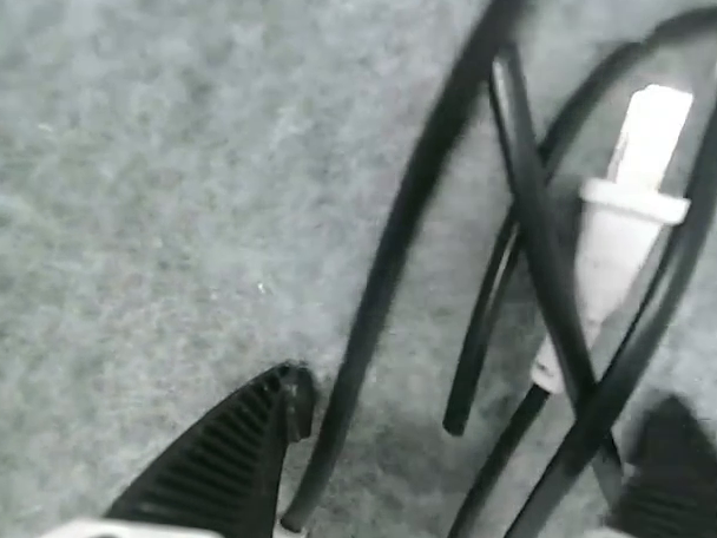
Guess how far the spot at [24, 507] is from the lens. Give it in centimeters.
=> 11.8
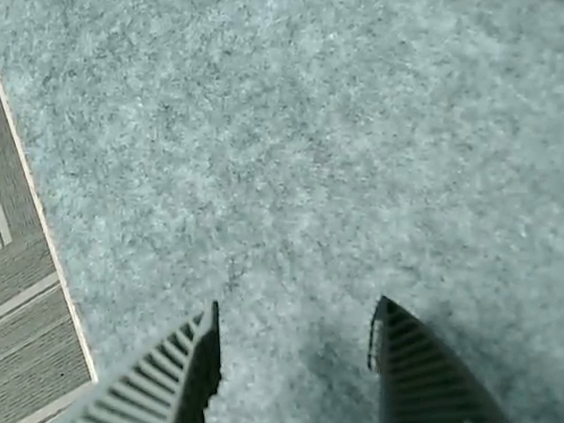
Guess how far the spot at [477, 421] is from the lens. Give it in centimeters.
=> 8.2
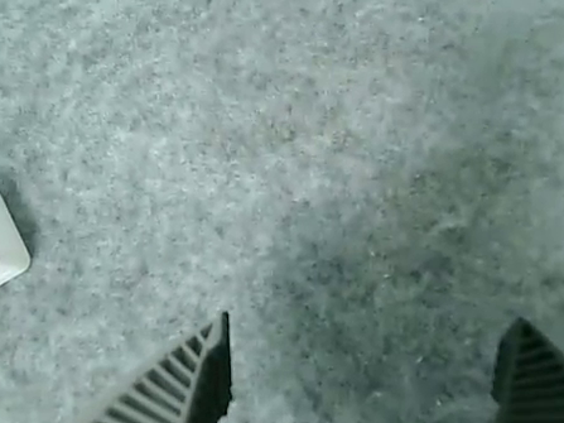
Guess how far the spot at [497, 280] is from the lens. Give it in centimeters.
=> 15.3
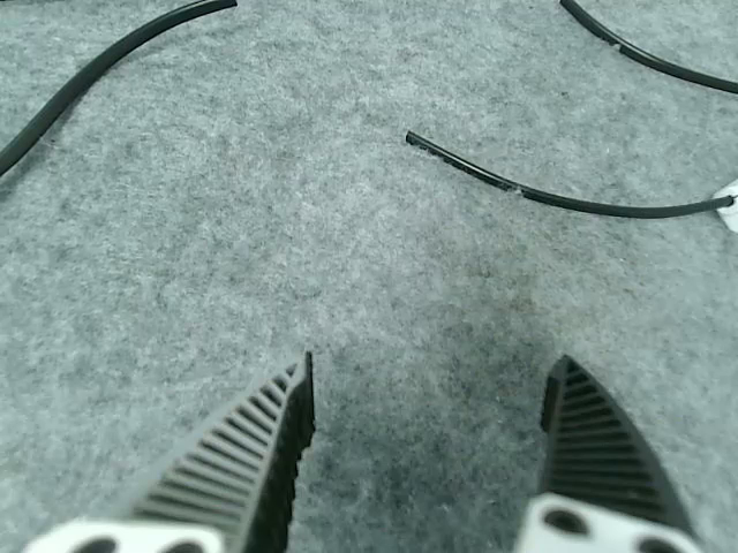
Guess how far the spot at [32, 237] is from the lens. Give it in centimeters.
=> 16.6
